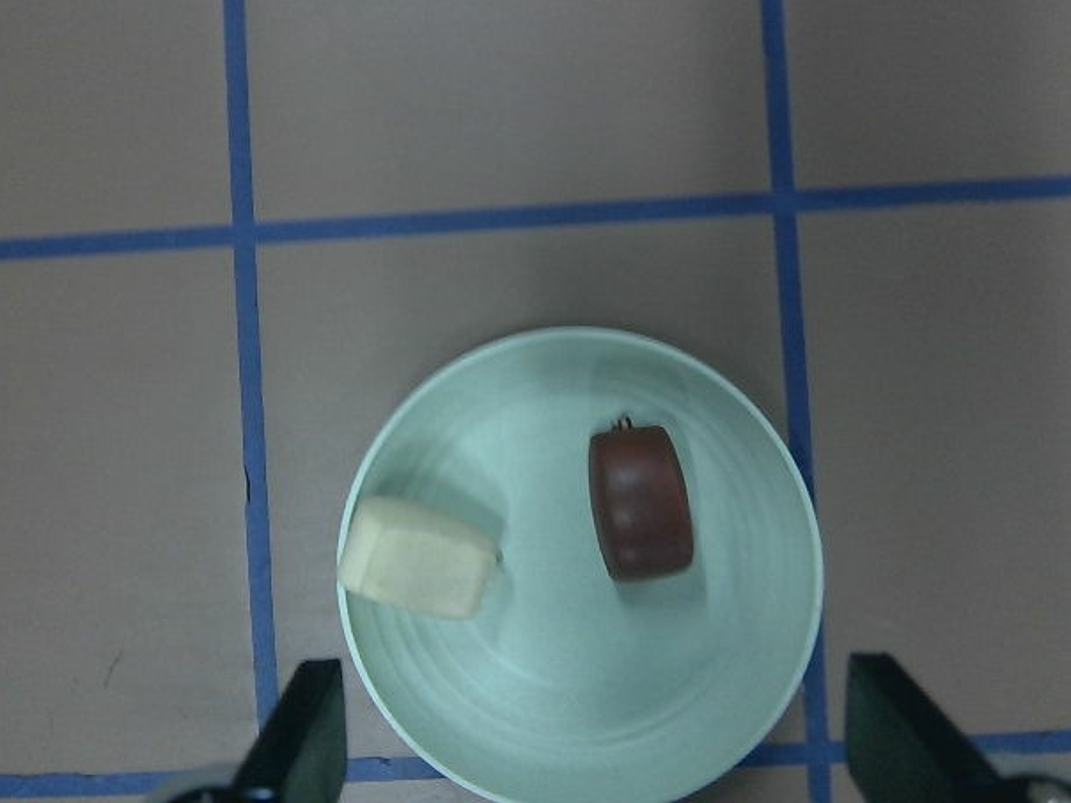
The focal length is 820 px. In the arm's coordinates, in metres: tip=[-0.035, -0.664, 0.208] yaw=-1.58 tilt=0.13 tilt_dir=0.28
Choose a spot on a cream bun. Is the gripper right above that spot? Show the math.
Cream bun: at (419, 561)
Where the gripper would land: (571, 517)
Error right in the picture ≈ -0.061 m
Error up in the picture ≈ -0.011 m
Picture right, in the arm's axes = (cos(yaw), sin(yaw)) = (cos(-1.58), sin(-1.58)) = (-0.009, -1.000)
Picture up, in the arm's axes = (-sin(yaw), cos(yaw)) = (1.000, -0.009)
Move = error right · picture right + error up · picture up = -0.061 · (-0.009, -1.000) + (-0.011) · (1.000, -0.009) = (-0.010, 0.061) m
Target = tip + move = (-0.035, -0.664) + (-0.010, 0.061) = (-0.045, -0.603) m
Distance to move = √((-0.010)² + 0.061²) = 0.062 m
Lined up (within 0.02 m)? 0.062 ≥ 0.02, so no
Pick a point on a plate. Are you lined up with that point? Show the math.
Plate: at (573, 695)
Where the gripper would land: (571, 517)
Error right in the picture ≈ 0.000 m
Error up in the picture ≈ -0.079 m
Picture right, in the arm's axes = (cos(yaw), sin(yaw)) = (cos(-1.58), sin(-1.58)) = (-0.009, -1.000)
Picture up, in the arm's axes = (-sin(yaw), cos(yaw)) = (1.000, -0.009)
Move = error right · picture right + error up · picture up = 0.000 · (-0.009, -1.000) + (-0.079) · (1.000, -0.009) = (-0.079, 0.001) m
Target = tip + move = (-0.035, -0.664) + (-0.079, 0.001) = (-0.114, -0.663) m
Distance to move = √((-0.079)² + 0.001²) = 0.079 m
Lined up (within 0.02 m)? 0.079 ≥ 0.02, so no
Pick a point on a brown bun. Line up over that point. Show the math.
Brown bun: at (642, 500)
Where the gripper would land: (571, 517)
Error right in the picture ≈ 0.027 m
Error up in the picture ≈ 0.012 m
Picture right, in the arm's axes = (cos(yaw), sin(yaw)) = (cos(-1.58), sin(-1.58)) = (-0.009, -1.000)
Picture up, in the arm's axes = (-sin(yaw), cos(yaw)) = (1.000, -0.009)
Move = error right · picture right + error up · picture up = 0.027 · (-0.009, -1.000) + 0.012 · (1.000, -0.009) = (0.012, -0.027) m
Target = tip + move = (-0.035, -0.664) + (0.012, -0.027) = (-0.023, -0.691) m
Distance to move = √(0.012² + (-0.027)²) = 0.030 m
Lined up before the move (within 0.02 m)? 0.030 ≥ 0.02, so no
